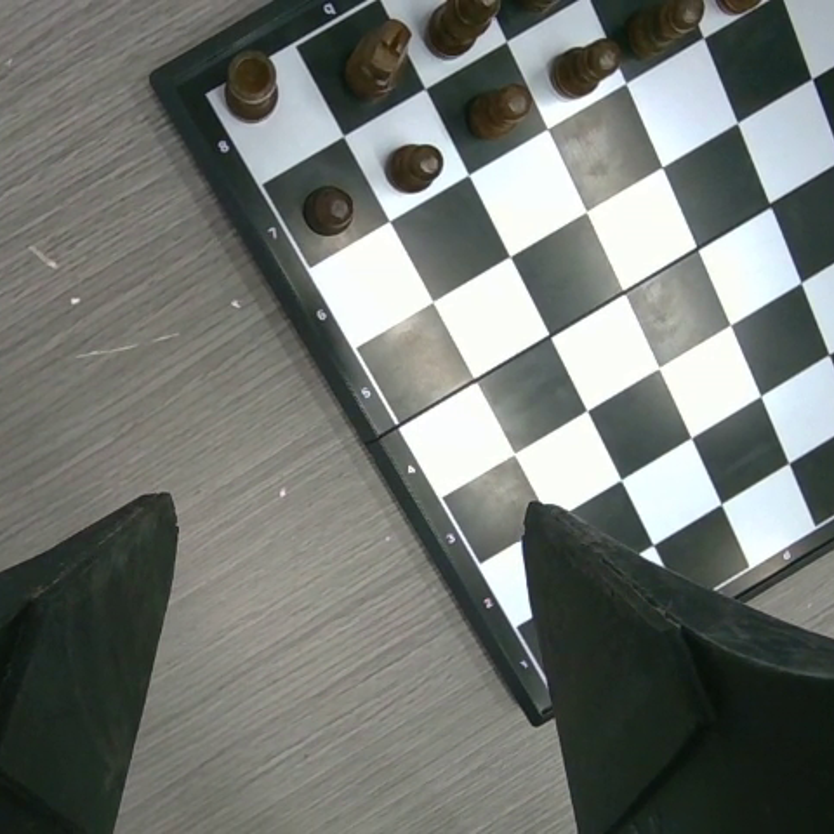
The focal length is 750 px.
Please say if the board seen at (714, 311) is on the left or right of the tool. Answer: right
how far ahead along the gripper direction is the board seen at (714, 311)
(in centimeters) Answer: 12.7
